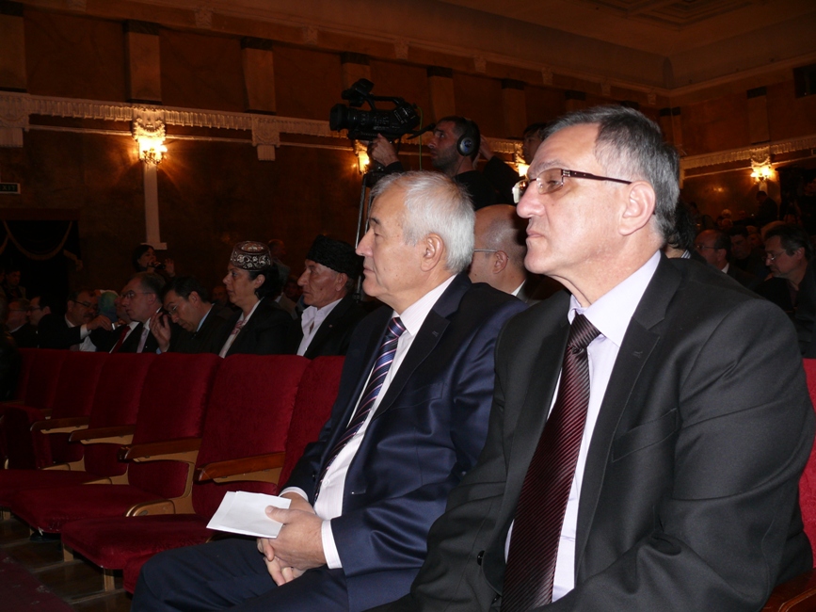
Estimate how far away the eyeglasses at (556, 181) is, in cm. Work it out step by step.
Edges: (513, 201), (630, 180)
Physical size ≈ 16.1 cm
Apparent size = √((630 - 513)² + (201 - 180)²) = 119 px
Focal length ≈ 830 px
Depth = focal length · physical size / apparent size = 830 · 16.1 / 119 = 112.3 cm
